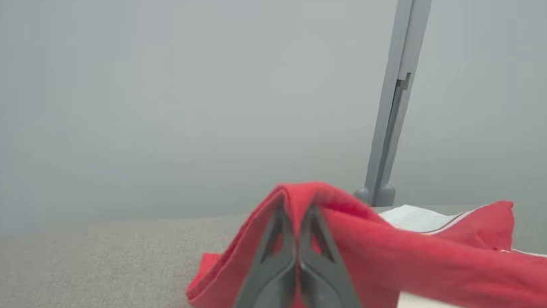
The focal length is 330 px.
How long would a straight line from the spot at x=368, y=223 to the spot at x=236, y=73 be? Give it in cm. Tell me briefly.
A string stretched from the spot at x=368, y=223 to the spot at x=236, y=73 would measure 55.5 cm.

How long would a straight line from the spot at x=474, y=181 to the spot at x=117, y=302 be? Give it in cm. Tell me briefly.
A string stretched from the spot at x=474, y=181 to the spot at x=117, y=302 would measure 84.4 cm.

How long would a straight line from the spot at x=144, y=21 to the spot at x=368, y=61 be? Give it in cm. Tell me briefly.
A string stretched from the spot at x=144, y=21 to the spot at x=368, y=61 would measure 40.7 cm.

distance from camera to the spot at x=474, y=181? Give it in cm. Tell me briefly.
The spot at x=474, y=181 lies at roughly 81.0 cm from the camera.

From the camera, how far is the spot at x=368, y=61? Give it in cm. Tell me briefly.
The camera is separated from the spot at x=368, y=61 by 65.4 cm.

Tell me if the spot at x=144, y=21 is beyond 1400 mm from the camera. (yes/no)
No.

